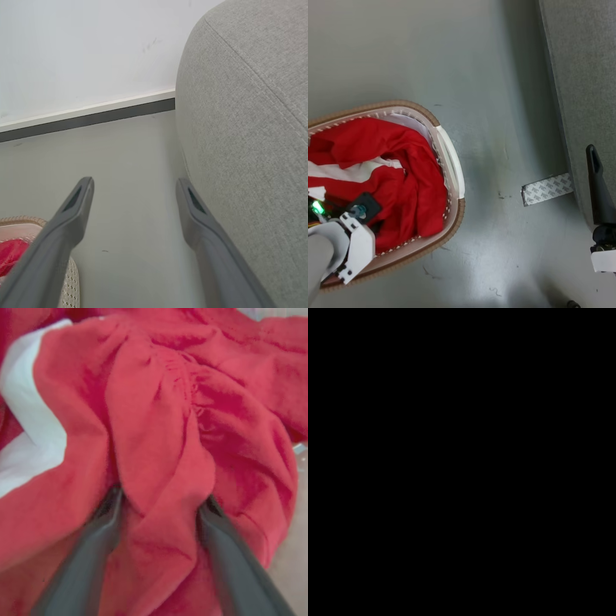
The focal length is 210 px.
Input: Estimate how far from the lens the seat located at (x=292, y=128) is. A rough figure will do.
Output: About 138 millimeters.
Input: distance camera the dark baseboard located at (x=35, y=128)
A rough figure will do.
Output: About 670 millimeters.
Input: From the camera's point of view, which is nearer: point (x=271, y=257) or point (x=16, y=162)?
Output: Point (x=271, y=257).
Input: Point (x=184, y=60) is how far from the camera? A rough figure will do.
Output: About 320 millimeters.
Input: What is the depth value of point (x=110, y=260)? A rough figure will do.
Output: About 398 millimeters.
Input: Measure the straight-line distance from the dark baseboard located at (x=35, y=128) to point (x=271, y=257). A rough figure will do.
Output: About 734 millimeters.
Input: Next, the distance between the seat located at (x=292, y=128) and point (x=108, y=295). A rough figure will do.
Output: About 389 millimeters.
